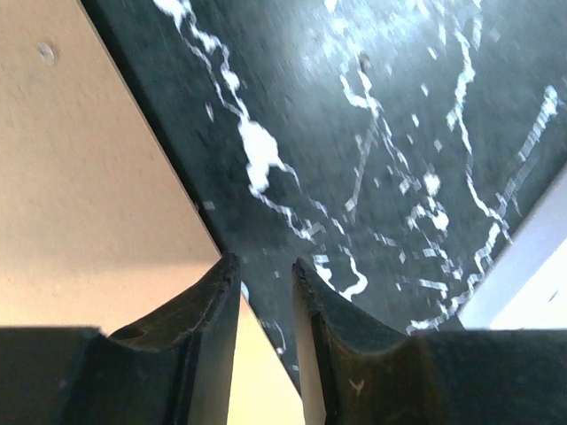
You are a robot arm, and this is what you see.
Tell me the distance from the camera to the spot at pixel (390, 204). Report lengths in millimeters. Just the number.
=> 152
What's the depth of the spot at pixel (525, 285) in this frame in millimeters? Just the number.
=> 176
Figure out the depth difference between the spot at pixel (32, 235) and the closer spot at pixel (66, 135)
Report lengths in millimeters. Just the number.
=> 22
